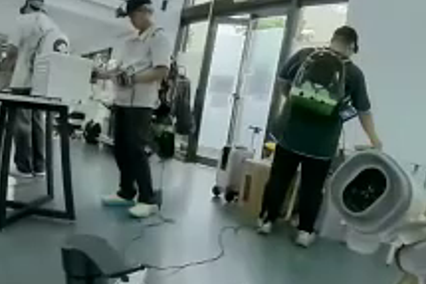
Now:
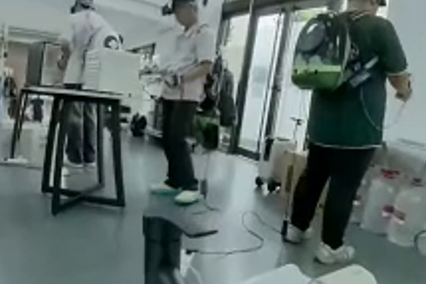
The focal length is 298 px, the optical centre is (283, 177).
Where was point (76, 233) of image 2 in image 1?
[24, 248]
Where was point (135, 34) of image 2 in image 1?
[92, 38]
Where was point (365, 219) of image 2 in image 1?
[324, 227]
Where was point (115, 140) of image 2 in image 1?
[64, 148]
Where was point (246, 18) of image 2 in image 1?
[205, 25]
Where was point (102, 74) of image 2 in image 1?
[50, 79]
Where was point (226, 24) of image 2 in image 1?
[185, 30]
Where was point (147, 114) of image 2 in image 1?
[102, 121]
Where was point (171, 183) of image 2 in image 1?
[123, 194]
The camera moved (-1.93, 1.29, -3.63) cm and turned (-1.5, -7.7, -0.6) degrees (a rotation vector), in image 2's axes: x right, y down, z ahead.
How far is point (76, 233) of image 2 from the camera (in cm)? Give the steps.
Match in image 1: (24, 248)
Lens distortion: too large to triangulate
Depth by eye ≈ 141.5 cm
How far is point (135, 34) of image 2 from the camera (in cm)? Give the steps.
Match in image 1: (92, 38)
Lens distortion: too large to triangulate
Depth by eye ≈ 526.8 cm
